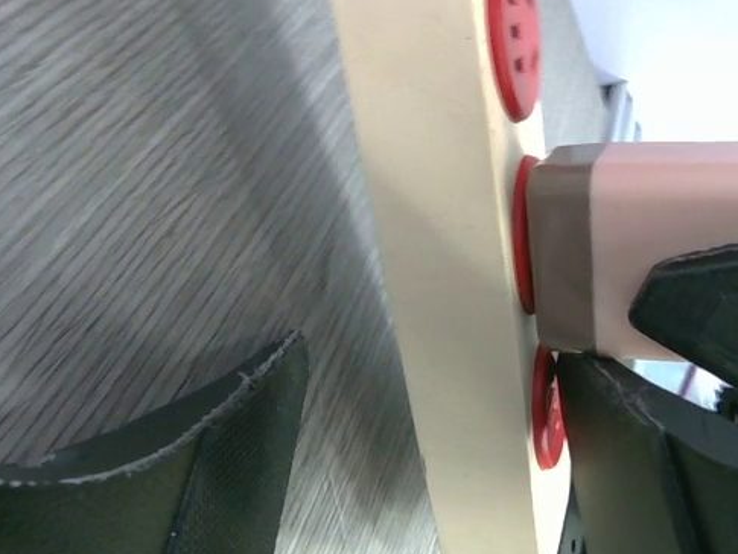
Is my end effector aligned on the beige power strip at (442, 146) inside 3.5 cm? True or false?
False.
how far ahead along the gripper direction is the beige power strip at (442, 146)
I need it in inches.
0.3
